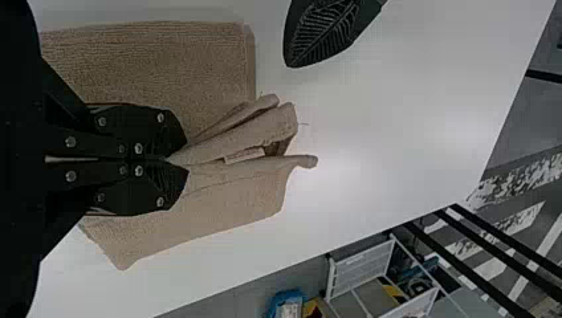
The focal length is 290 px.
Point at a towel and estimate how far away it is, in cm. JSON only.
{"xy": [172, 65], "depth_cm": 25.5}
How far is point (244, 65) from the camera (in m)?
0.284
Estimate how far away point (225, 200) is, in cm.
32.7
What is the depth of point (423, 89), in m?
0.416
